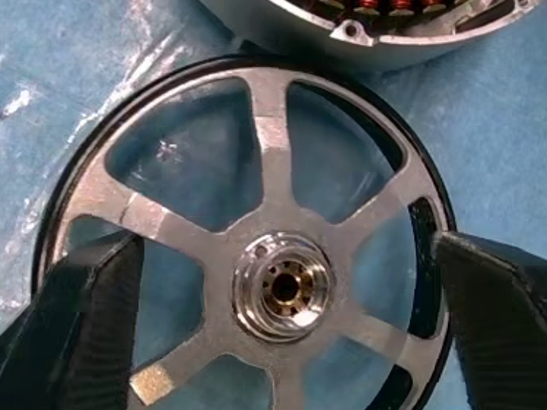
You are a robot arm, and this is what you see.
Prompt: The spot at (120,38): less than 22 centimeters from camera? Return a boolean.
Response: true

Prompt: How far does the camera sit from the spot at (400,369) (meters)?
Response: 0.123 meters

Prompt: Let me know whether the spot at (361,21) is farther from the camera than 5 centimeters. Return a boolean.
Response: true

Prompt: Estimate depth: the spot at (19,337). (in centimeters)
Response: 6.7 centimeters

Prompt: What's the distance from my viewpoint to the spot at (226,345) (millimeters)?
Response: 107 millimeters

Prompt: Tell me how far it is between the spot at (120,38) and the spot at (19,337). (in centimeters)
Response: 7.2 centimeters

